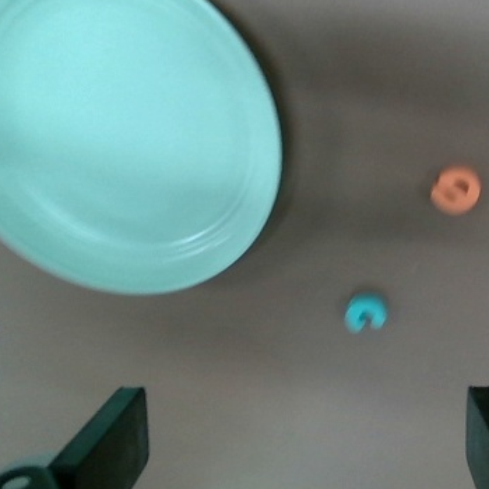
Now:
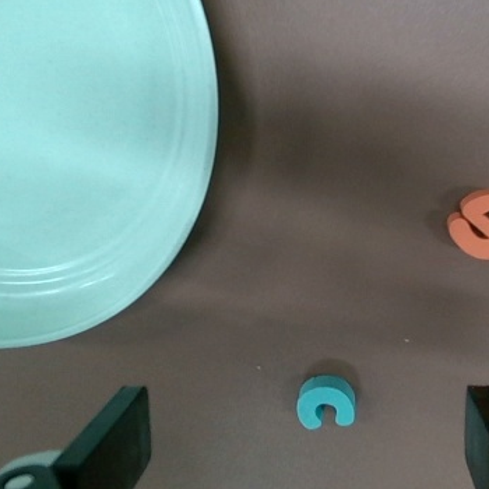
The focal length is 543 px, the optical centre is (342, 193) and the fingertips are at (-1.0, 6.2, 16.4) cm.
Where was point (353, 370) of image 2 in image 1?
[382, 289]
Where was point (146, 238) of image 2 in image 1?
[240, 217]
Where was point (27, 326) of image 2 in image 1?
[169, 278]
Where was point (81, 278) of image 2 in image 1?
[202, 246]
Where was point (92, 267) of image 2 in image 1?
[208, 238]
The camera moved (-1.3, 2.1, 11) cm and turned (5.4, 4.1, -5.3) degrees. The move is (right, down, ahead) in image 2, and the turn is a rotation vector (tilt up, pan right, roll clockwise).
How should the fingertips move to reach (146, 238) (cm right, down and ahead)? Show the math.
Match in image 1: (240, 217)
Lens distortion: small
With the camera's turn undone = (240, 217) rotated by (-5.4, -4.1, 5.3) degrees = (194, 258)
Parallax in x = 194 - 146 = 48 px
Pixels from centre = 194 - 342 = -148 px
Depth = (focal length * move right - pixels from centre * move ahead) / parallax = (543 * (-1.3) - (-148) * 11) / 48 = (-705.9 - (-1628)) / 48 = 922.1 / 48 = 19.2 cm
Right of the camera = (x - centre x) * depth / focal length = (146 - 342) * 19.2 / 543 = -6.9 cm
Down from the camera = (y - centre y) * depth / focal length = (238 - 193) * 19.2 / 543 = 1.6 cm
From the fingertips = (right, down, depth) - fingertips = (-6.9, 1.6, 19.2) - (-1.0, 6.2, 16.4) = (-5.9, -4.6, 2.8) cm
Would the fingertips close on that exact spot? no
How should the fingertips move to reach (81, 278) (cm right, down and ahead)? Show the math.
Match in image 1: (202, 246)
Lens distortion: small
With the camera's turn undone = (202, 246) rotated by (-5.4, -4.1, 5.3) degrees = (151, 284)
Parallax in x = 151 - 81 = 70 px
Pixels from centre = 151 - 342 = -191 px
Depth = (focal length * move right - pixels from centre * move ahead) / parallax = (543 * (-1.3) - (-191) * 11) / 70 = (-705.9 - (-2101)) / 70 = 1395.1 / 70 = 19.9 cm
Right of the camera = (x - centre x) * depth / focal length = (81 - 342) * 19.9 / 543 = -9.6 cm
Down from the camera = (y - centre y) * depth / focal length = (278 - 193) * 19.9 / 543 = 3.1 cm
From the fingertips = (right, down, depth) - fingertips = (-9.6, 3.1, 19.9) - (-1.0, 6.2, 16.4) = (-8.6, -3.1, 3.5) cm
Would the fingertips close on that exact spot? no
